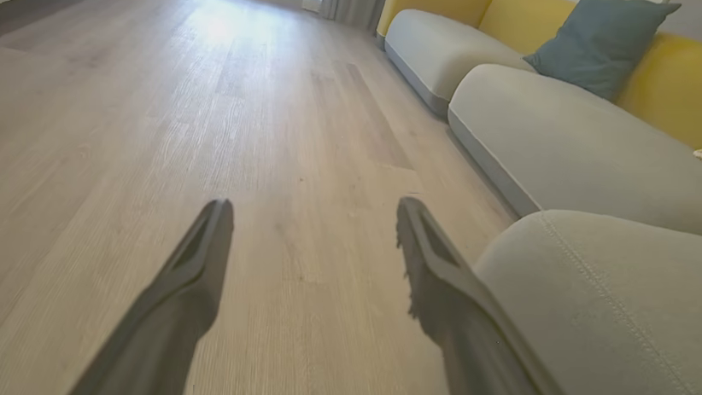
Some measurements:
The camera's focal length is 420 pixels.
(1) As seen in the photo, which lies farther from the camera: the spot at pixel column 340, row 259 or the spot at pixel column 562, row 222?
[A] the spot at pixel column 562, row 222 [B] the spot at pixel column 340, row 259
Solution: B
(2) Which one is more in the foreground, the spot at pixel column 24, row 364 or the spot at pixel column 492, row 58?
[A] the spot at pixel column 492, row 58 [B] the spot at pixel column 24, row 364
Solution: B
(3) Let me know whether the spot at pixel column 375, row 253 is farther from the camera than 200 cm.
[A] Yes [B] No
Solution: B
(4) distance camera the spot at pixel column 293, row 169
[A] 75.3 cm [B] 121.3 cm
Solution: B
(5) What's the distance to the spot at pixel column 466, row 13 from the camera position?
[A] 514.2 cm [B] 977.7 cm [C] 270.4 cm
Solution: C
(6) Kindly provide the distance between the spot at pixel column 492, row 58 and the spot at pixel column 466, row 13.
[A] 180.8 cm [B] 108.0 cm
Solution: B
